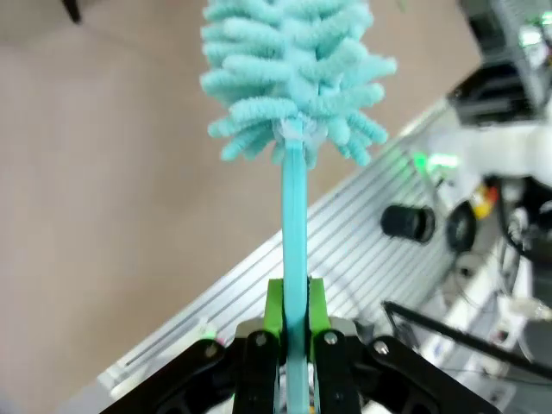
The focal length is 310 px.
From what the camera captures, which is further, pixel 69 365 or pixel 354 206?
pixel 354 206

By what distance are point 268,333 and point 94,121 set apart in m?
0.328

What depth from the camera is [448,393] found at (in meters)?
0.070

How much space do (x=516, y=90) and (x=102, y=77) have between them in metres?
2.139

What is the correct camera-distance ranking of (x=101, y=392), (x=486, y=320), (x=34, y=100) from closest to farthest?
(x=34, y=100) < (x=101, y=392) < (x=486, y=320)

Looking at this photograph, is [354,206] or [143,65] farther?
[354,206]

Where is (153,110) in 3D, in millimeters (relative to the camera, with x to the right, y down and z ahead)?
(-147, -121, 342)

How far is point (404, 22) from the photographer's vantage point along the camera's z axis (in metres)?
0.494

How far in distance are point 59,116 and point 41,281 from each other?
0.199 metres

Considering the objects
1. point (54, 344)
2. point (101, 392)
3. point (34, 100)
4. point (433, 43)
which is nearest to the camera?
point (34, 100)

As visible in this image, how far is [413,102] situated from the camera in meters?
0.516

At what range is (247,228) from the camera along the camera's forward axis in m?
0.408

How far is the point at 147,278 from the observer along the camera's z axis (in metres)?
0.358

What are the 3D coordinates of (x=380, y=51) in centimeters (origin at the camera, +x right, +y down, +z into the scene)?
(18.0, -27.8, 47.3)

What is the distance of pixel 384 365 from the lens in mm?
87

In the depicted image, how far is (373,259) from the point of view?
0.696 meters

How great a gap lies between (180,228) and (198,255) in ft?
0.139

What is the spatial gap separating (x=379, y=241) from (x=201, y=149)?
0.486m

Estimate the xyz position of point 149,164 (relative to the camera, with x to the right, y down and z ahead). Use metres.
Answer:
(-0.150, -0.056, 0.347)

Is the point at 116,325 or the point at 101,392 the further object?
the point at 101,392

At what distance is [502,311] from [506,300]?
0.140 ft

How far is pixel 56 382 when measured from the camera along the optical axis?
1.010ft

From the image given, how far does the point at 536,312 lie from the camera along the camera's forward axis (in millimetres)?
787
